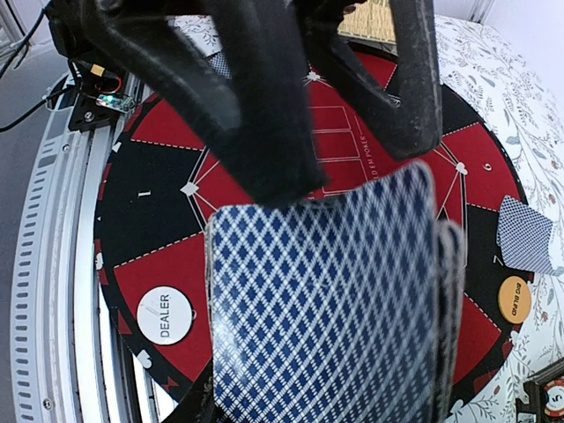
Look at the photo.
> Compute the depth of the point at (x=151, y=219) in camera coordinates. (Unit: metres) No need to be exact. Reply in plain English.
0.25 m from the camera.
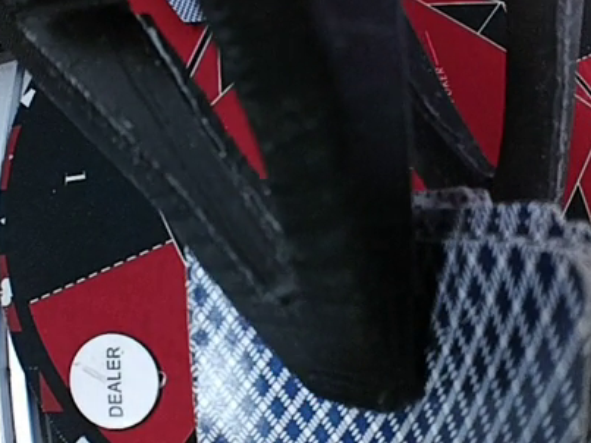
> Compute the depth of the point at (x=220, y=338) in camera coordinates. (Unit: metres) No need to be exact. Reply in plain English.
0.07 m from the camera.
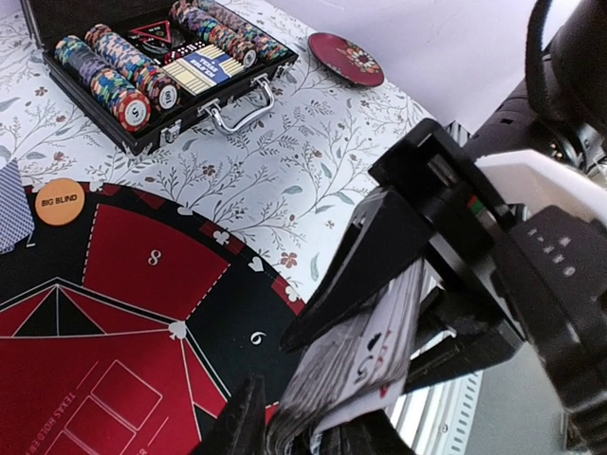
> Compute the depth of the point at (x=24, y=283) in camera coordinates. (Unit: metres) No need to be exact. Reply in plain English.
0.19 m from the camera.
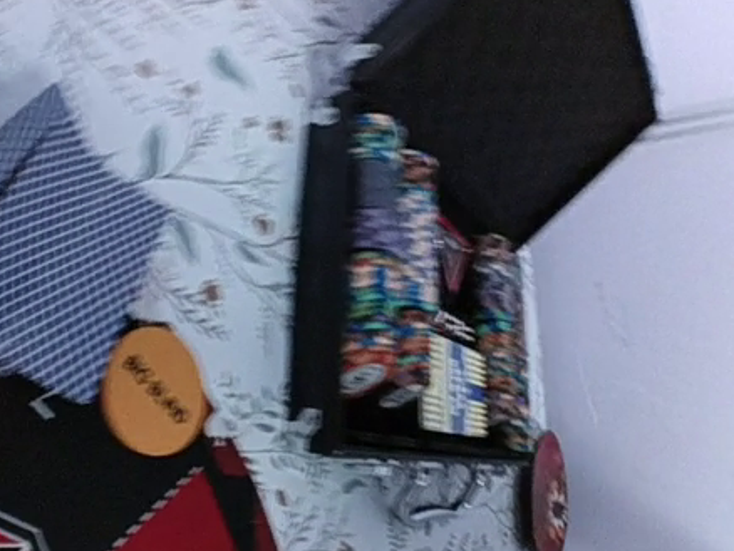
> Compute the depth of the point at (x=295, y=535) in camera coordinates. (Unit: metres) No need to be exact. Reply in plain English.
0.26 m from the camera.
